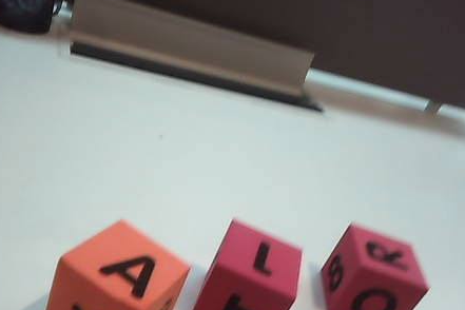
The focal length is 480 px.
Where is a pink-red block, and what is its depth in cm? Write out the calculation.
Position in the image: (371, 273)
Endpoints: (326, 263), (421, 298)
Size in the image = sqrt((421 - 326)^2 + (298 - 263)^2) = 101 px
Physical size: about 7.1 cm
Distance = focal length * physical size / size in the image = 480 * 7.1 / 101 = 33.7 cm
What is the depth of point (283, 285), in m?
0.275
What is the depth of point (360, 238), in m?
0.346
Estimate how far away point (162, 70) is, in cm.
64.1
